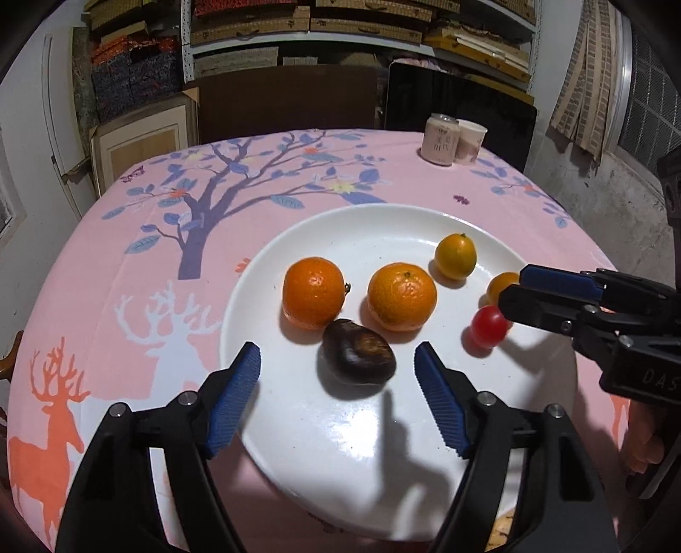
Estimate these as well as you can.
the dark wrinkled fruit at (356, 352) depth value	133 mm
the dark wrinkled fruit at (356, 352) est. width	44 mm
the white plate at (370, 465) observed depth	118 mm
